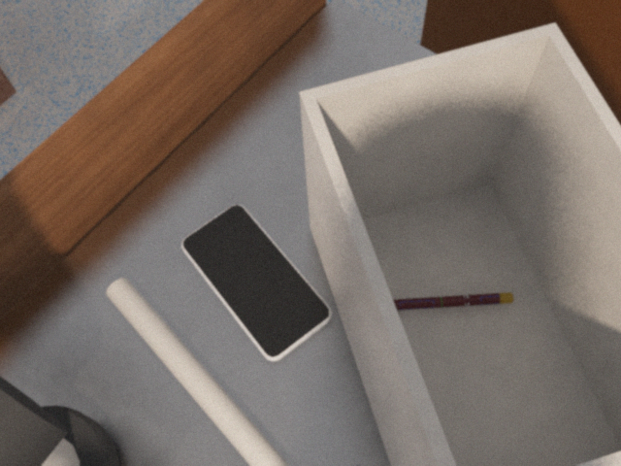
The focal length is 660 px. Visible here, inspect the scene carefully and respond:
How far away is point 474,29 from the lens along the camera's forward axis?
1080mm

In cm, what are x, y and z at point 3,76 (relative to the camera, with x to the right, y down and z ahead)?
(-88.6, -45.2, 189.0)

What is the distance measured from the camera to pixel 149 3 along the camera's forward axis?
210.5 cm

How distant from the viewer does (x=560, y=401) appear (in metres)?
0.591

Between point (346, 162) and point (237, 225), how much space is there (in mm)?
158

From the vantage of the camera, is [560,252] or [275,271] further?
[275,271]

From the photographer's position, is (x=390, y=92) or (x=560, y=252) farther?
(x=560, y=252)

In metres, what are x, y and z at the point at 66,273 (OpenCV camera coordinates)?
(-0.248, 0.041, 0.666)

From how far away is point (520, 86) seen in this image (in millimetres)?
546

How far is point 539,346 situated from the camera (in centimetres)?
61.3

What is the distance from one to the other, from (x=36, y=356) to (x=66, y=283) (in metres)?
0.077

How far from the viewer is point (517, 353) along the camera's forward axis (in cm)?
61.1

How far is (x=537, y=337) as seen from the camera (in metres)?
0.617

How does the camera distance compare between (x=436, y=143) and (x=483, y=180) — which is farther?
(x=483, y=180)

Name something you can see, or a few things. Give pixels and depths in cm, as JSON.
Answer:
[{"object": "phone", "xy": [256, 282], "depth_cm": 64.6}, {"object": "pen", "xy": [453, 301], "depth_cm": 62.5}]

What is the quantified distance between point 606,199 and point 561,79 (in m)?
0.095

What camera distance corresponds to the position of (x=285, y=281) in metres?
0.645

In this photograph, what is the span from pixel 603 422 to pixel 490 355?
107 mm
